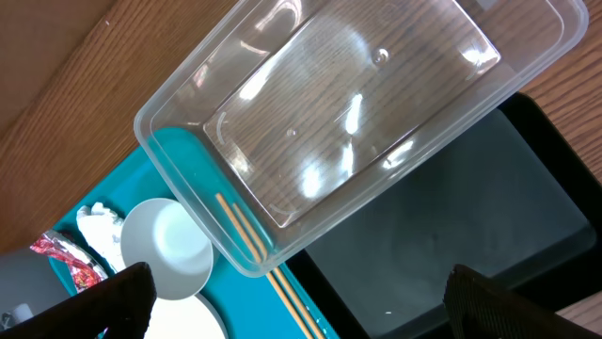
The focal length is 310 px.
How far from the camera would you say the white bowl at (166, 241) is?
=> Around 379 millimeters.
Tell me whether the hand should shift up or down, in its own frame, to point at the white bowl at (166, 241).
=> Down.
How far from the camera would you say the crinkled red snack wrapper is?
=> Around 392 millimeters.
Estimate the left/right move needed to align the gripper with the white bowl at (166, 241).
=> Left 166 millimeters.
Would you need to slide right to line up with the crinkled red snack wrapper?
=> No.
